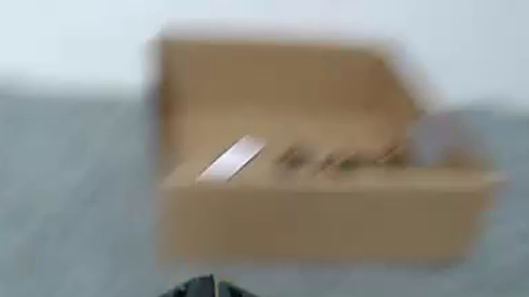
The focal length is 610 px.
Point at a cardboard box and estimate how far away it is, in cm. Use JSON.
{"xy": [325, 100], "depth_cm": 50.9}
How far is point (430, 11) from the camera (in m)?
0.508
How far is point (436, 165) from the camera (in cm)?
41.5
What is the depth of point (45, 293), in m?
0.328
